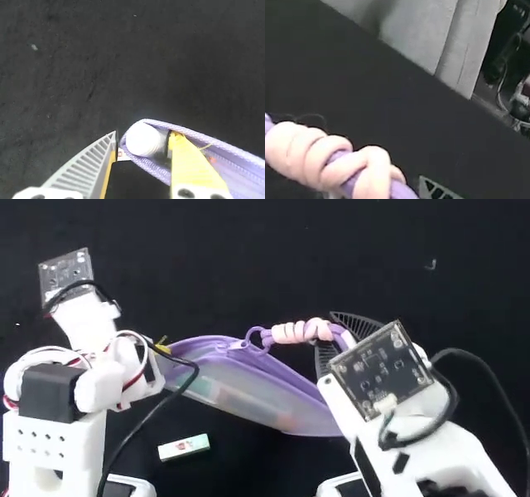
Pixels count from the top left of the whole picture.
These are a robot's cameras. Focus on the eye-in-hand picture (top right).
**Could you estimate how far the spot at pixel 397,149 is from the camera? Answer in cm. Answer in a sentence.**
In camera coordinates, the spot at pixel 397,149 has a depth of 45.9 centimeters.

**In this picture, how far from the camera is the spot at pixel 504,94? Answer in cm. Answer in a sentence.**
The z-distance from the camera to the spot at pixel 504,94 is 184.3 centimeters.

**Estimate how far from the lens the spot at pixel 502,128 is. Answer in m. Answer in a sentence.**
The camera sees the spot at pixel 502,128 at a depth of 0.545 meters.

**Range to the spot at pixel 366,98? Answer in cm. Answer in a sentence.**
The spot at pixel 366,98 sits 50.1 centimeters from the camera.

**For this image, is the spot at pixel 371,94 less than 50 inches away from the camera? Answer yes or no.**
yes

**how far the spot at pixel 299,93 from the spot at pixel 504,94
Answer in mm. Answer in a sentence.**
The vector from the spot at pixel 299,93 to the spot at pixel 504,94 has a length of 1513 millimeters.

